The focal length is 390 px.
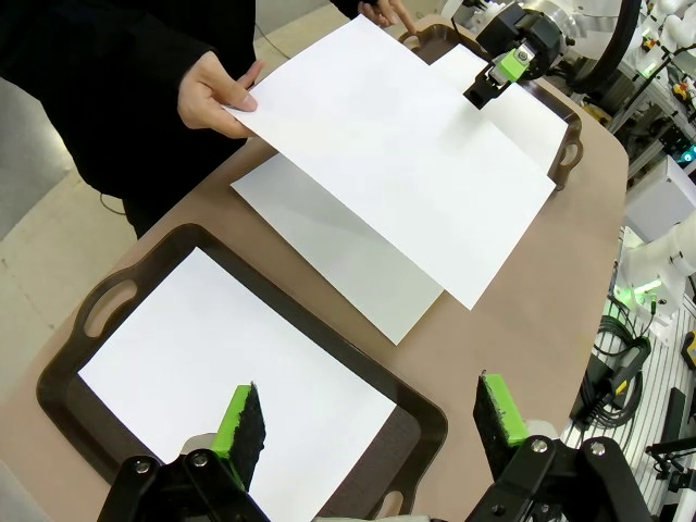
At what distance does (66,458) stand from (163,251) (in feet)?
0.880

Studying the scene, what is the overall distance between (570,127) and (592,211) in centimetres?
20.4

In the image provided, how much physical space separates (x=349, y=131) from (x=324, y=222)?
0.164m

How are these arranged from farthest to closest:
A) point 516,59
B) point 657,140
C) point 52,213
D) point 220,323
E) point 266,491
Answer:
point 657,140
point 52,213
point 220,323
point 266,491
point 516,59

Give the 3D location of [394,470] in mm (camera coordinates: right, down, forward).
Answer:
(51, 224, 393)

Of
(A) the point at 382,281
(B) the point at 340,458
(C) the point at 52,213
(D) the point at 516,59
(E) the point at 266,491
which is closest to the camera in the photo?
(D) the point at 516,59

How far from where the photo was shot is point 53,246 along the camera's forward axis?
1.251 m

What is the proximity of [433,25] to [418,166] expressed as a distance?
57.2 centimetres

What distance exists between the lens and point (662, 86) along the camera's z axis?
4.455 feet

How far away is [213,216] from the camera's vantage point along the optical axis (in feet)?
1.540

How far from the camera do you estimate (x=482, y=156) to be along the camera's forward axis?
370 millimetres

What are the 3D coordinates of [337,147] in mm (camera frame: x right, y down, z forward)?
(-9, -109, 349)

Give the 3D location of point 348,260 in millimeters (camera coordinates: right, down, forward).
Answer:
(1, -8, 485)

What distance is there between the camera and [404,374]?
44.3cm

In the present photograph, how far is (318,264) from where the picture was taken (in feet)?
1.556

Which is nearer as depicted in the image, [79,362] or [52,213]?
[79,362]

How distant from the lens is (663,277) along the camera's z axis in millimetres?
671

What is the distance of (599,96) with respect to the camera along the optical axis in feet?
6.440

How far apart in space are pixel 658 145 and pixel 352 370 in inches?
83.47

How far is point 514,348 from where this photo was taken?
48.9 centimetres

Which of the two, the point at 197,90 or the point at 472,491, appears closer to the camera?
the point at 197,90

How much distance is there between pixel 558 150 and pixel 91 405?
0.853 metres

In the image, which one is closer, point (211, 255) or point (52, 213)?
point (211, 255)
